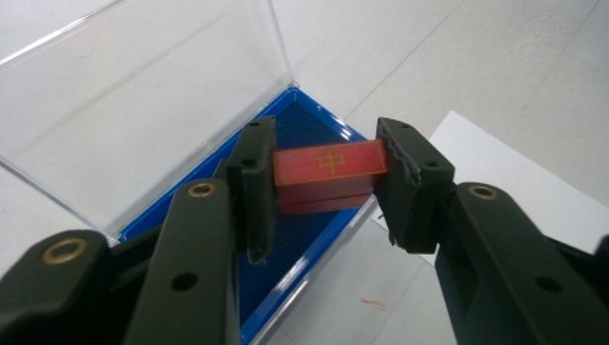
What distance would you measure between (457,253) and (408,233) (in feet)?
0.046

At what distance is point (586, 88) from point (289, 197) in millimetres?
272

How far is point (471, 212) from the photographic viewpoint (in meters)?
0.069

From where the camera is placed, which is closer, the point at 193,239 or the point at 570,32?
the point at 193,239

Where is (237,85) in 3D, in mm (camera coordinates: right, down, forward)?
(-46, -60, 217)

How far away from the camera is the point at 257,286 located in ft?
0.488

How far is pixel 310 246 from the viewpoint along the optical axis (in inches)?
6.22

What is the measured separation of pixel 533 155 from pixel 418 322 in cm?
13.9

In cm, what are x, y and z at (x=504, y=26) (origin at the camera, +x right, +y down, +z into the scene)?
(17.3, -12.4, 26.4)

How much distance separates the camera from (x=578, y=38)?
264 millimetres

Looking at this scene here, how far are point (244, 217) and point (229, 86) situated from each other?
6.06 inches

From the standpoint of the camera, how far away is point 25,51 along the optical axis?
0.216m

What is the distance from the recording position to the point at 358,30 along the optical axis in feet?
0.816

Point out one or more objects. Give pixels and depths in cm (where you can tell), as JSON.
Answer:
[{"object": "shallow blue box", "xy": [316, 130], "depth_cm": 18.9}, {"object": "clear hinged lid", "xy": [135, 101]}]

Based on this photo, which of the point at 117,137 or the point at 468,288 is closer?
the point at 468,288

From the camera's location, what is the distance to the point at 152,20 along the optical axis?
9.32 inches

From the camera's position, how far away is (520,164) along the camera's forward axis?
204 mm

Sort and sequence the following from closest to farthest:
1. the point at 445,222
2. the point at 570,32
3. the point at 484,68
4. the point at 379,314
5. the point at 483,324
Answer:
the point at 483,324 → the point at 445,222 → the point at 379,314 → the point at 484,68 → the point at 570,32
